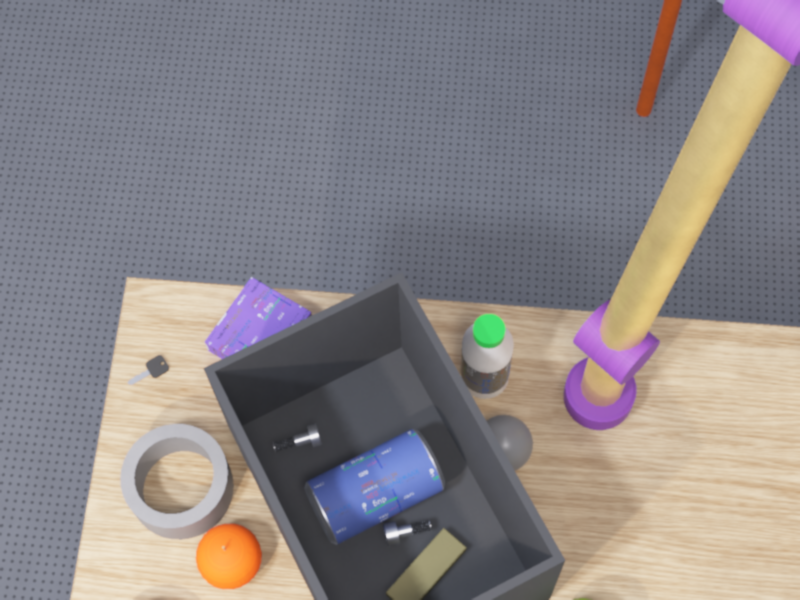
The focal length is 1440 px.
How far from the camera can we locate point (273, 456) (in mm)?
1425

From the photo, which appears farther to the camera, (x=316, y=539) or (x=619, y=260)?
(x=619, y=260)

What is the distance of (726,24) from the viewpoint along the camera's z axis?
2.684m

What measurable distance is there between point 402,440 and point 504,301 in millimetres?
1133

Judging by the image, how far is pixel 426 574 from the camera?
136.1 cm

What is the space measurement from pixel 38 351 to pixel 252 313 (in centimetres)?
111.0

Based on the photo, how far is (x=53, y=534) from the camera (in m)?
2.337

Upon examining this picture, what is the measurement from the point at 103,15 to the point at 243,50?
11.06 inches

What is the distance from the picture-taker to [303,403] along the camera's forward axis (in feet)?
4.742

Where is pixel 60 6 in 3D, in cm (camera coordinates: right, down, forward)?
(-64.5, -55.8, 273.0)

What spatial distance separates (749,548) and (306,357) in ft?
1.521

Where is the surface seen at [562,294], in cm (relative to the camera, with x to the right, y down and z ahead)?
(28.1, -0.9, 248.1)

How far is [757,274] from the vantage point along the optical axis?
2.488 metres

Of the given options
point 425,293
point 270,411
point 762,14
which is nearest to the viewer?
point 762,14

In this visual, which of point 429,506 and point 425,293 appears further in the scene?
point 425,293

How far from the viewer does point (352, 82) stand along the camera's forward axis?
2653 mm

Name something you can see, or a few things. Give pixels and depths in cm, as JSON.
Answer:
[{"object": "block", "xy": [427, 568], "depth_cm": 136.3}, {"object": "can", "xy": [375, 486], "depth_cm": 134.4}]

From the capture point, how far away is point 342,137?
8.559ft
